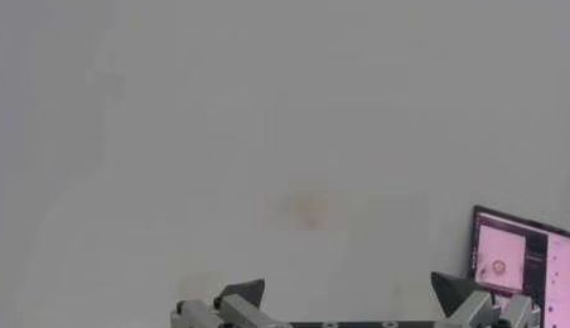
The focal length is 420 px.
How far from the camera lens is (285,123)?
30.43 inches

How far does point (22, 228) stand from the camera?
0.691m

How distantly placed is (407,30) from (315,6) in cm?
19.3

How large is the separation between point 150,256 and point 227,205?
0.151 meters

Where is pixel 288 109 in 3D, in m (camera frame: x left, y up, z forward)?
(-0.008, 0.100, 0.778)

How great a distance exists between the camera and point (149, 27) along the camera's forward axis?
0.767 metres

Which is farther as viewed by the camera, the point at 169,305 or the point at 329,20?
the point at 329,20

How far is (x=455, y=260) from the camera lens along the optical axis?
30.88 inches

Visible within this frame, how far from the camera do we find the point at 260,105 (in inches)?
30.37

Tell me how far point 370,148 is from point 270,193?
210 mm

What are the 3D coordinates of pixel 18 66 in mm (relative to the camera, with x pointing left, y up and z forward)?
(431, 157, 734)

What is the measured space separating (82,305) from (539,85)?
98.6 centimetres

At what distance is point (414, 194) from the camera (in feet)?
2.595

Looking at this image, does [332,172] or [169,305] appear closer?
[169,305]

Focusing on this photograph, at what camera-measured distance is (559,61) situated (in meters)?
0.886

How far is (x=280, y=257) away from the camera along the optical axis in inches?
28.95

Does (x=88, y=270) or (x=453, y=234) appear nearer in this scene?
(x=88, y=270)

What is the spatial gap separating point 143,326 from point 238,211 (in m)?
0.241

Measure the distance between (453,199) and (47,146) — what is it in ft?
2.409

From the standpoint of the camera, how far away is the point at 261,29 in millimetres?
793

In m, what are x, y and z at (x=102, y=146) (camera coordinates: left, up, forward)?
(0.302, 0.027, 0.734)
